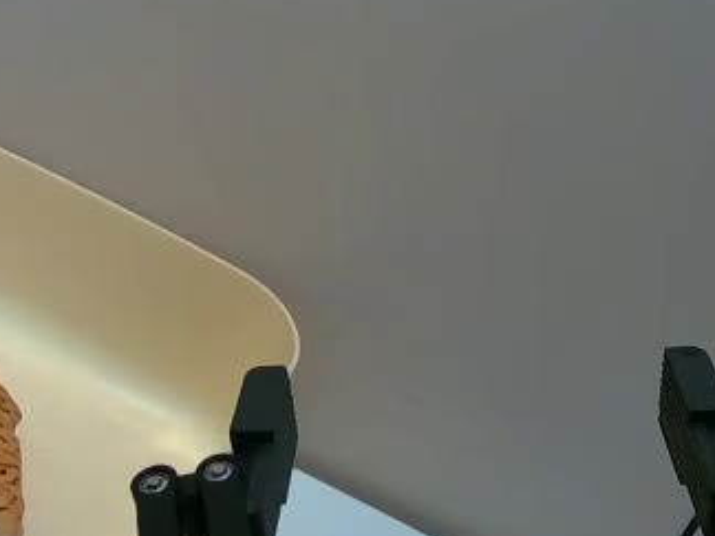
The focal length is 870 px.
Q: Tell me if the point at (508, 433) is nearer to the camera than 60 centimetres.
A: yep
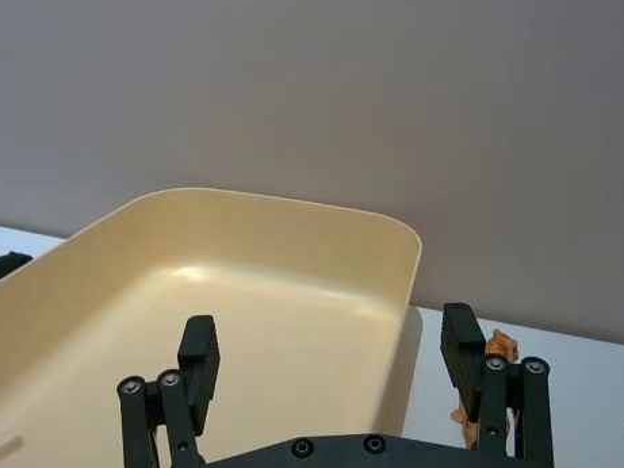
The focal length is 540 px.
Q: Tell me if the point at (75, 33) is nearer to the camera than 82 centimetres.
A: yep
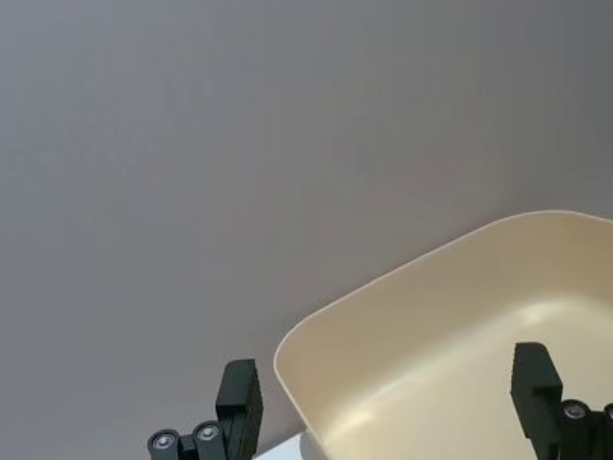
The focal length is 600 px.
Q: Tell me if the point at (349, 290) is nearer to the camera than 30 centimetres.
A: nope
